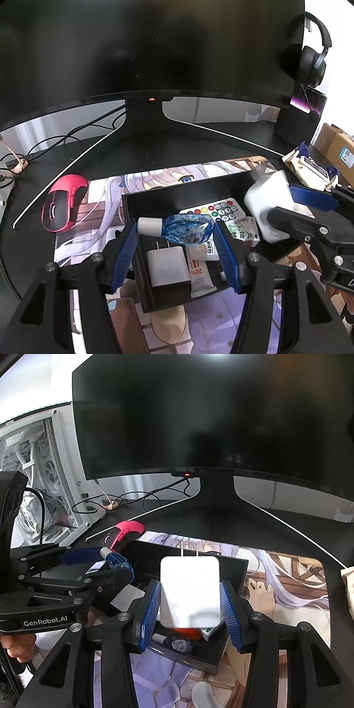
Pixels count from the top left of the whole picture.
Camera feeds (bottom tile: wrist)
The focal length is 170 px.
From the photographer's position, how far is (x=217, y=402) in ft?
0.60

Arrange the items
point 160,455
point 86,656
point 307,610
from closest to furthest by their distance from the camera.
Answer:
point 86,656 → point 307,610 → point 160,455

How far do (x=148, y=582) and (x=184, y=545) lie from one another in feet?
0.35

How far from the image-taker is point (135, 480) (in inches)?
24.74

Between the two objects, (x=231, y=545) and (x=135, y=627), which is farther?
(x=231, y=545)

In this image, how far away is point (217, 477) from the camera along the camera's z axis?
395 millimetres

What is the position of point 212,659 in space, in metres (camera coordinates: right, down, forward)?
(0.037, 0.142, 0.142)

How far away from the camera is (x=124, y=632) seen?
6.6 cm

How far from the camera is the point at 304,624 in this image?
5.5cm

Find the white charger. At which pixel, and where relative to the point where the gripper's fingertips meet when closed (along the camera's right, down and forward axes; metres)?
(191, 591), offset (-0.001, -0.004, -0.014)

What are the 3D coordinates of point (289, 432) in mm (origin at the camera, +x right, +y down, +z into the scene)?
(147, -139, 160)

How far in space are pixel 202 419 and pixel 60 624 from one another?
0.28 metres

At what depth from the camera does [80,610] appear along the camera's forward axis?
3.40 inches

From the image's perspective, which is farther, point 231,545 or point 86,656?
point 231,545

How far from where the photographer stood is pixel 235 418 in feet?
0.61

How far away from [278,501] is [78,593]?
0.47m

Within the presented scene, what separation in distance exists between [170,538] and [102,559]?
7.19 inches

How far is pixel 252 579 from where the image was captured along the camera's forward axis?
230 millimetres
